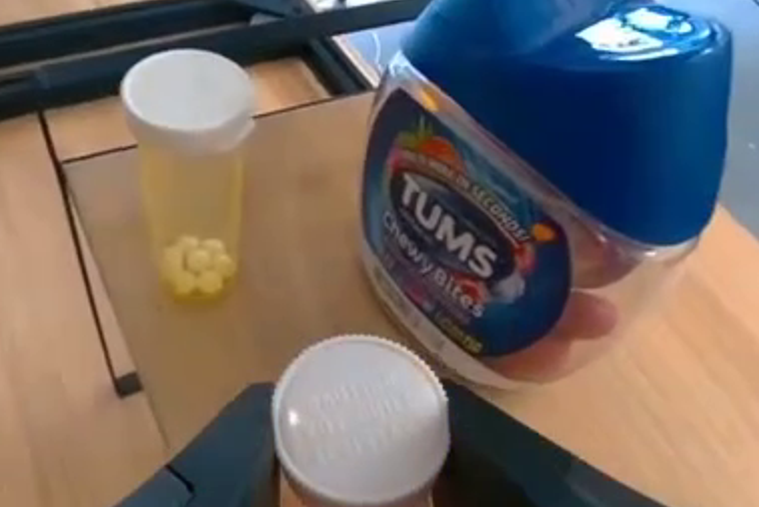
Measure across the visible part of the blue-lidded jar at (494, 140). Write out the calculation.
Real span ≈ 6.8 cm
Edges: (388, 72), (681, 259)
Span in the image = √((681 − 388)² + (259 − 72)²) = 348 px
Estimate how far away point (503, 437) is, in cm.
8.1
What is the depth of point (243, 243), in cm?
18.8
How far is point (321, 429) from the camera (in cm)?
8.9
